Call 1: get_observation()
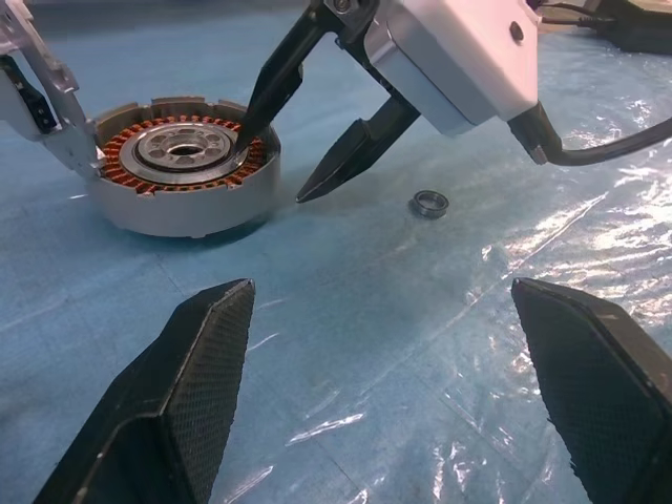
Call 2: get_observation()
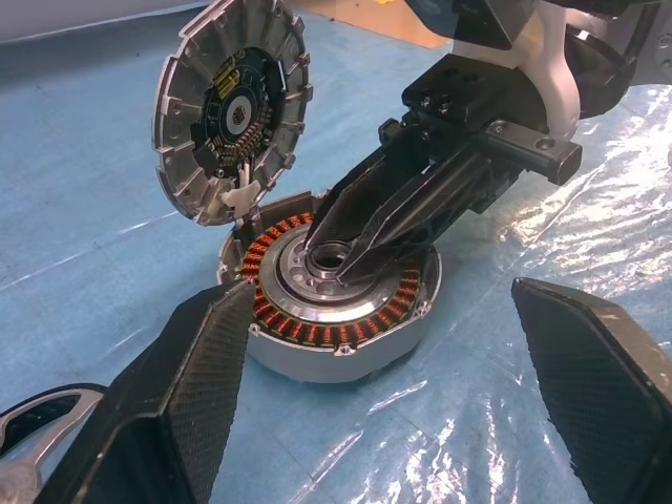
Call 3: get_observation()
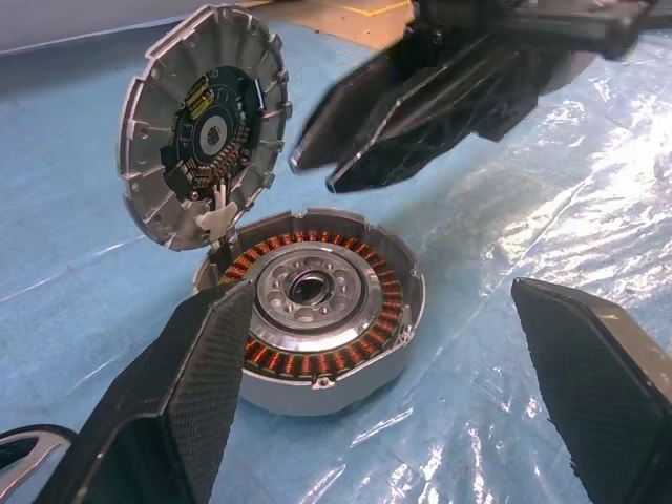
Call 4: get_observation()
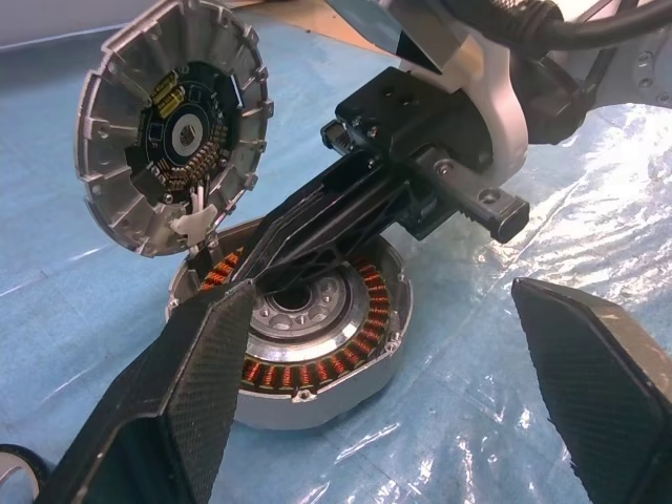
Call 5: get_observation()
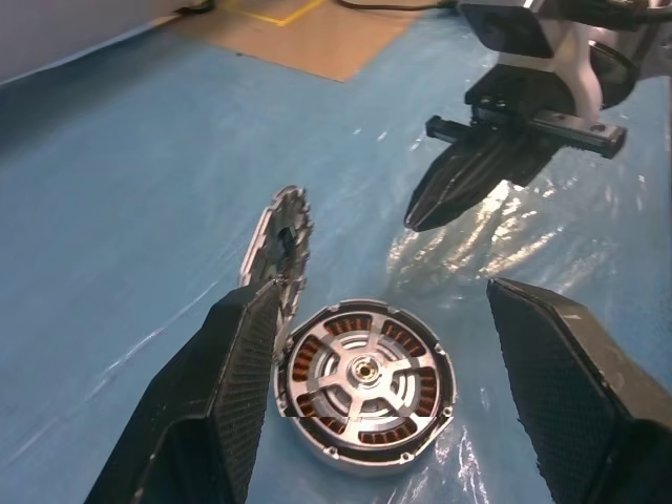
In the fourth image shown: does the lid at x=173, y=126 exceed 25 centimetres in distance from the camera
no
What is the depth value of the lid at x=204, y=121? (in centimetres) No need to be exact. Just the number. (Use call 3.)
14
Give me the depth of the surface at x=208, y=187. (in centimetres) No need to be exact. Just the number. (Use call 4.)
16
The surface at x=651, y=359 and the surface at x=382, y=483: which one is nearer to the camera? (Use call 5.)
surface at x=382, y=483
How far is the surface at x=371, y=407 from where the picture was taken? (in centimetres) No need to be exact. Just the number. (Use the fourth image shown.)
17
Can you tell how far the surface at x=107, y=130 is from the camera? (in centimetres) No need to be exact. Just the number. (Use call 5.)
41
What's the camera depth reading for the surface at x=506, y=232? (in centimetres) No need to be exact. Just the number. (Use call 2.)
24
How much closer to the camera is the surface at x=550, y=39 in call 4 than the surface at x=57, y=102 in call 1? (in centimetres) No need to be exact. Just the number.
3
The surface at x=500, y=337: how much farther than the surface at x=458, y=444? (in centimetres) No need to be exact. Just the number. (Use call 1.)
3
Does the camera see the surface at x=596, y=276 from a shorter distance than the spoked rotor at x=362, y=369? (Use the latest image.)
no
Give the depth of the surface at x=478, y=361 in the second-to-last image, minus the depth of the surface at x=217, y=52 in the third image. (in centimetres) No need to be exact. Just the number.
6
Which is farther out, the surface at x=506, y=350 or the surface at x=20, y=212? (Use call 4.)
surface at x=20, y=212
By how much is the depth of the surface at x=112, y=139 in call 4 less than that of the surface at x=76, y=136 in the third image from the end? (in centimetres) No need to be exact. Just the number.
21
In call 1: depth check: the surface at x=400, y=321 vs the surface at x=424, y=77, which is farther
surface at x=400, y=321
